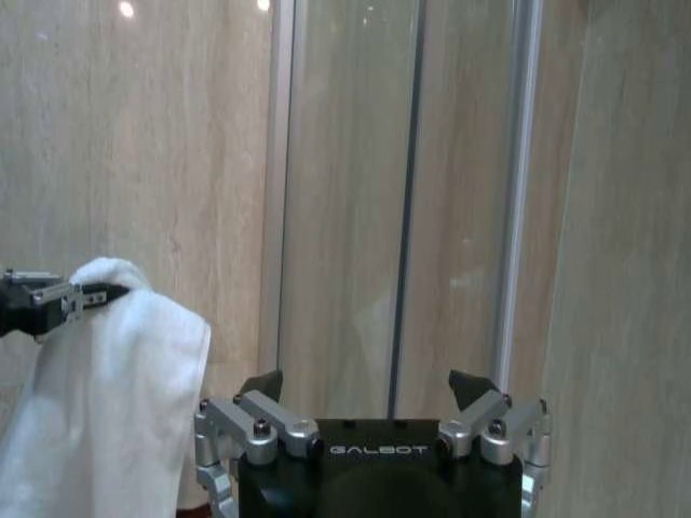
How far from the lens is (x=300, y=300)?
0.63 m

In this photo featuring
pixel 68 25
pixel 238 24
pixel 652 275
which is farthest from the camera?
pixel 652 275

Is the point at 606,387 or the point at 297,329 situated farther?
the point at 606,387

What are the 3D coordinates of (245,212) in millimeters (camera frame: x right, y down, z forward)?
(-176, -68, 606)

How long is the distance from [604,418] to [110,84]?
3.702 ft

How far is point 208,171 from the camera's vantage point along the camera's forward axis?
0.57 meters

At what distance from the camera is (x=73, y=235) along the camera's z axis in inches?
20.03

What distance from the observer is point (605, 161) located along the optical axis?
34.18 inches

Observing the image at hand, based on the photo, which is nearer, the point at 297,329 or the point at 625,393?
the point at 297,329

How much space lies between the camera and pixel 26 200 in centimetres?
48.2

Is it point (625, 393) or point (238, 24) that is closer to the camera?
point (238, 24)

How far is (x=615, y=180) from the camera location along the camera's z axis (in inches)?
33.35

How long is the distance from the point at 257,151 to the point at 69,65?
0.871ft

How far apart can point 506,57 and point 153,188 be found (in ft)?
1.68

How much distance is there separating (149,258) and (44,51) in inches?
9.54

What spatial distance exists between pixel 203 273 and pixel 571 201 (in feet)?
3.02

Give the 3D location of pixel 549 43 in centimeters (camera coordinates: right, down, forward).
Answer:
(46.8, -38.3, 80.8)

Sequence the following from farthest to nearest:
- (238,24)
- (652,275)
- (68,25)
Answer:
(652,275)
(238,24)
(68,25)

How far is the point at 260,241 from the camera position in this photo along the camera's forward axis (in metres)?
0.62

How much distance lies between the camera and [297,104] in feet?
1.95

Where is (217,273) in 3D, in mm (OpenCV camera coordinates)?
(-222, 12, 599)

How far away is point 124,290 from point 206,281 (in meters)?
0.14

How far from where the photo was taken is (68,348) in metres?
0.43
